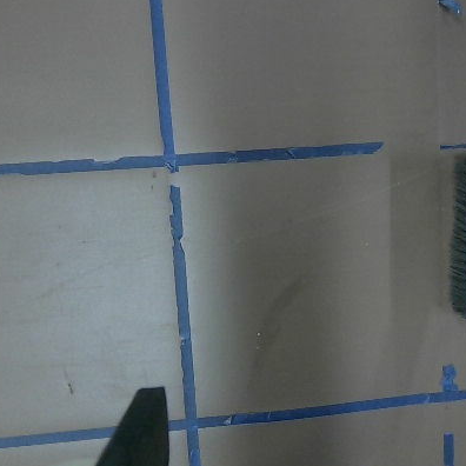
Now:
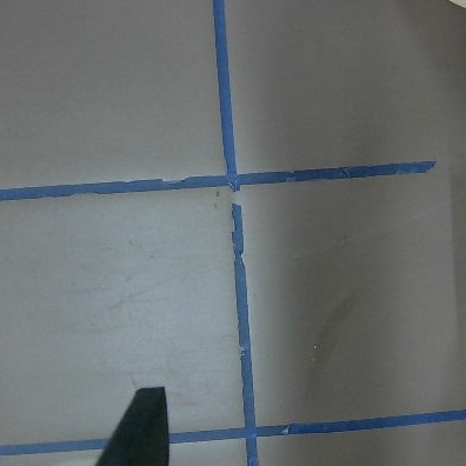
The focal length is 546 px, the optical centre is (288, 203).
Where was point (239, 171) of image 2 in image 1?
[177, 151]
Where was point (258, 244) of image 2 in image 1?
[198, 228]
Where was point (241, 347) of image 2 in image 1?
[181, 336]
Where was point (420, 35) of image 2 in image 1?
[368, 10]
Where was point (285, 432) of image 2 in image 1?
[227, 422]
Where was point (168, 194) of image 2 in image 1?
[101, 175]
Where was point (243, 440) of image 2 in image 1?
[183, 432]
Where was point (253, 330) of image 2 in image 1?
[193, 318]
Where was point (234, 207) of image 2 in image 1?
[172, 190]
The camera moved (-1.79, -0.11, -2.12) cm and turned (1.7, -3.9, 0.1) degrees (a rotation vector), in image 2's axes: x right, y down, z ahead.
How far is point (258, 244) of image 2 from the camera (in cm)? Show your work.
In image 1: (198, 228)
Lens distortion: small
With the camera's turn undone = (198, 228) rotated by (-1.7, 3.9, -0.1) degrees = (236, 244)
Disparity in x = 236 - 258 = -22 px
Pixels from centre = 236 - 288 = -52 px
Depth = (focal length * move right - pixels from centre * move ahead) / disparity = (546 * (-1.79) - (-52) * (-2.12)) / (-22) = (-977.34 - 110.24) / (-22) = -1087.58 / (-22) = 49.4 cm
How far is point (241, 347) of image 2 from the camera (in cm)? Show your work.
In image 1: (181, 336)
Lens distortion: small
With the camera's turn undone = (181, 336) rotated by (-1.7, 3.9, -0.1) degrees = (219, 352)
Disparity in x = 219 - 241 = -22 px
Pixels from centre = 219 - 288 = -69 px
Depth = (focal length * move right - pixels from centre * move ahead) / disparity = (546 * (-1.79) - (-69) * (-2.12)) / (-22) = (-977.34 - 146.28) / (-22) = -1123.62 / (-22) = 51.1 cm
